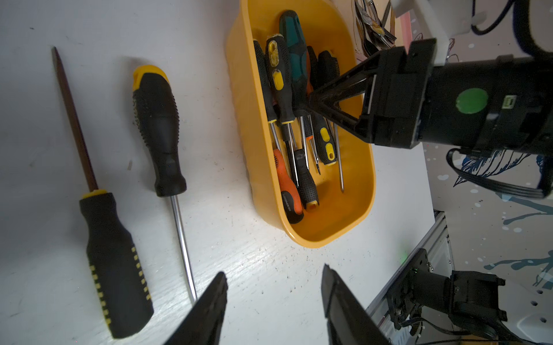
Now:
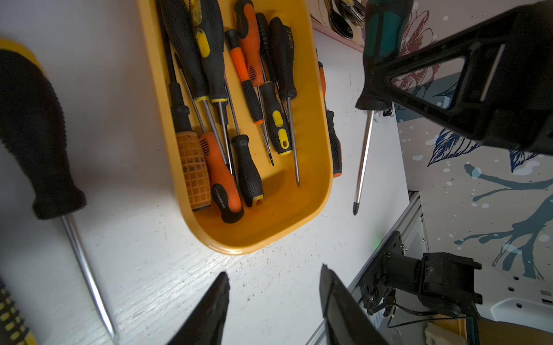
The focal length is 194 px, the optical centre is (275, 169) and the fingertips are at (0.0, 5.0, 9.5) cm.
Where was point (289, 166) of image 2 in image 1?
[333, 175]
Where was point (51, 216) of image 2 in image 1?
[166, 195]
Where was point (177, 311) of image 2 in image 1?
[237, 290]
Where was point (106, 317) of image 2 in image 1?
[191, 283]
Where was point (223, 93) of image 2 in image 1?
[292, 117]
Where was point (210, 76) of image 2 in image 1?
[282, 103]
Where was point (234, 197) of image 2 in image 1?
[297, 202]
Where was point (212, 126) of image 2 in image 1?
[276, 143]
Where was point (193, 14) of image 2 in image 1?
[271, 59]
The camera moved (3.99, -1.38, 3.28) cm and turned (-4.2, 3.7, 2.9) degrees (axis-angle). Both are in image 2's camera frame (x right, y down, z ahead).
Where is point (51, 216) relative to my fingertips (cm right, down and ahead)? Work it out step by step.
Match in image 1: (166, 195)
Lens distortion: small
Corrected for the turn = (166, 195) rotated by (4.2, -3.7, -2.9) degrees = (151, 187)
Disparity in x = 151 - 51 = 100 px
Pixels from centre = 151 - 275 = -124 px
Depth = (focal length · move right - pixels from centre · move ahead) / disparity = (194 · 3.99 - (-124) · 3.28) / 100 = (774.06 - (-406.72)) / 100 = 1180.78 / 100 = 11.8 cm
Right of the camera ≈ -13.7 cm
Down from the camera ≈ 2.7 cm
Offset = (right, down, depth) - fingertips = (-13.7, 2.7, 11.8) - (0.0, 5.0, 9.5) = (-13.7, -2.3, 2.3) cm
Would the fingertips close on that exact spot? no
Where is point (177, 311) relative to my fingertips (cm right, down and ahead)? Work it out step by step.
Match in image 1: (237, 290)
Lens distortion: small
Corrected for the turn = (237, 290) rotated by (4.2, -3.7, -2.9) degrees = (231, 275)
Disparity in x = 231 - 177 = 54 px
Pixels from centre = 231 - 275 = -44 px
Depth = (focal length · move right - pixels from centre · move ahead) / disparity = (194 · 3.99 - (-44) · 3.28) / 54 = (774.06 - (-144.32)) / 54 = 918.38 / 54 = 17.0 cm
Right of the camera ≈ -8.6 cm
Down from the camera ≈ 11.8 cm
Offset = (right, down, depth) - fingertips = (-8.6, 11.8, 17.0) - (0.0, 5.0, 9.5) = (-8.6, 6.8, 7.5) cm
Would the fingertips close on that exact spot? no
